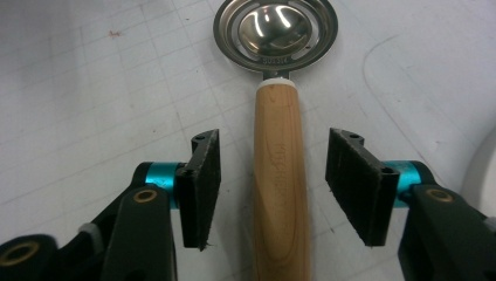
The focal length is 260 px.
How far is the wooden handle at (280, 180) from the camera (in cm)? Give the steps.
Actual size ~ 2.1 cm
Edges: (255, 180), (304, 180)
Apparent size = 304 - 255 = 49 px
Distance from the camera = focal length * actual size / apparent size = 260 * 2.1 / 49 = 11.1 cm
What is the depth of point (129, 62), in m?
0.17
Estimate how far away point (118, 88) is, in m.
0.16
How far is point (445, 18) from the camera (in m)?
0.16
